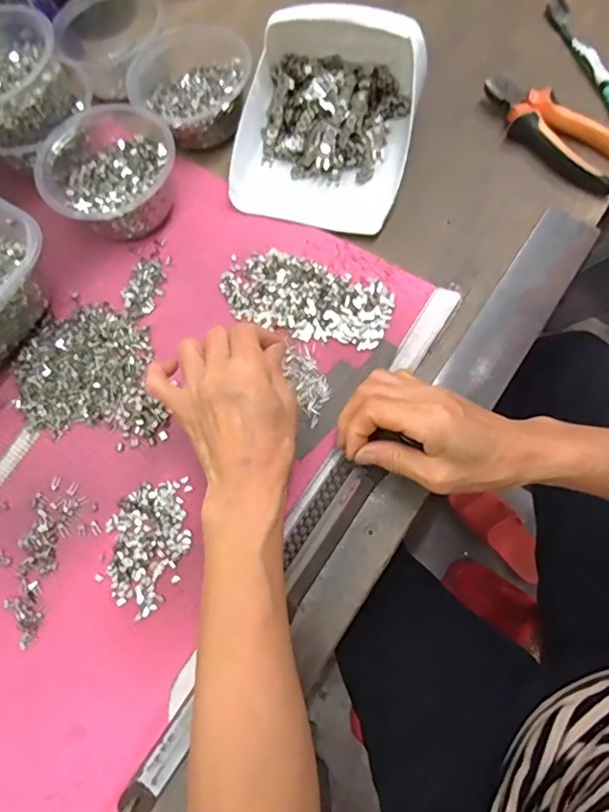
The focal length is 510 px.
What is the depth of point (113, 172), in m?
0.421
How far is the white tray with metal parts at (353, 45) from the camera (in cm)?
44.9
